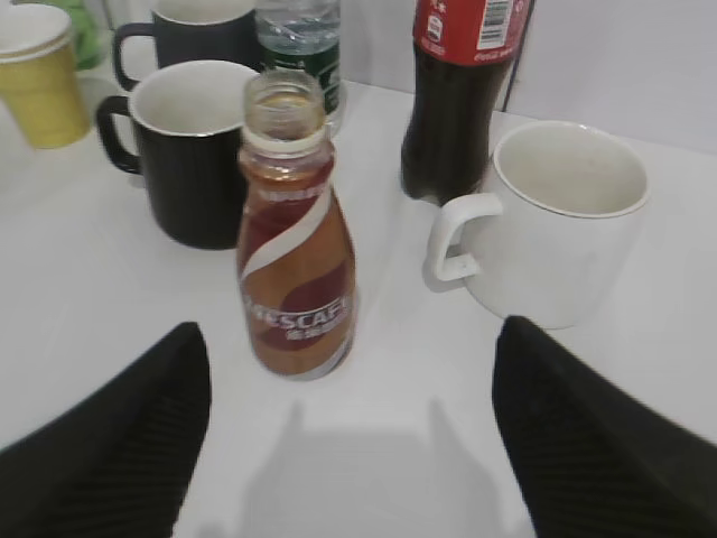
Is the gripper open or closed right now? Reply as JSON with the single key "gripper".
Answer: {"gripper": "open"}
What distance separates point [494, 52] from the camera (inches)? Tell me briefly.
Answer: Roughly 11.7 inches.
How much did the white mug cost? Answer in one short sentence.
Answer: The photo can't show what the white mug cost.
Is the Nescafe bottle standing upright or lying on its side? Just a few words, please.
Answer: Standing upright
